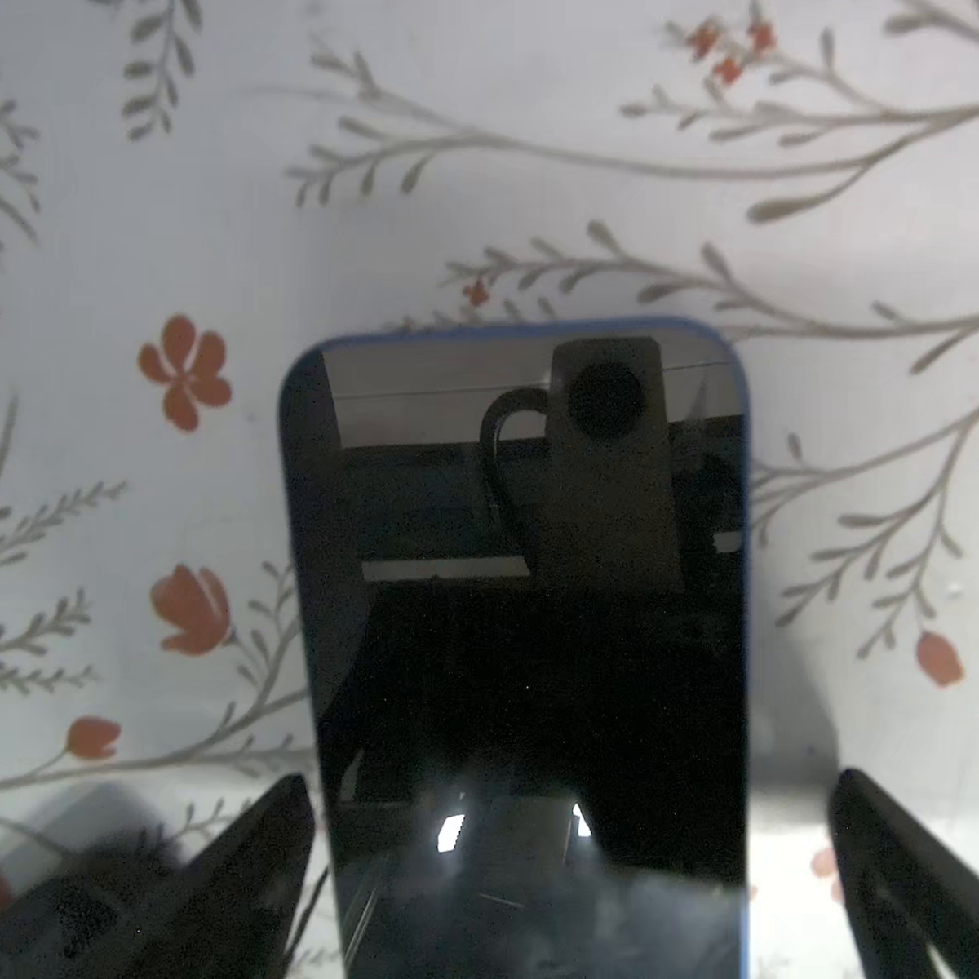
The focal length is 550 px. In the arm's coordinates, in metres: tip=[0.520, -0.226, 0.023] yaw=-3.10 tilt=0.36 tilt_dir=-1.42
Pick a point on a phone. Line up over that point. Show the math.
Phone: at (514, 471)
Spot straight below the gripper: (565, 790)
Gap right in the picture ≈ -0.009 m
Gap up in the picture ≈ 0.053 m
Picture right, in the arm's axes = (cos(yaw), sin(yaw)) = (cos(-3.10), sin(-3.10)) = (-0.999, -0.042)
Picture up, in the arm's axes = (-sin(yaw), cos(yaw)) = (0.042, -0.999)
Move = gap right · picture right + gap up · picture up = -0.009 · (-0.999, -0.042) + 0.053 · (0.042, -0.999) = (0.011, -0.053) m
Target = tip + move = (0.520, -0.226) + (0.011, -0.053) = (0.531, -0.279) m
Length of the move = √(0.011² + (-0.053)²) = 0.054 m
Lined up already (within 0.02 m)? 0.054 ≥ 0.02, so no
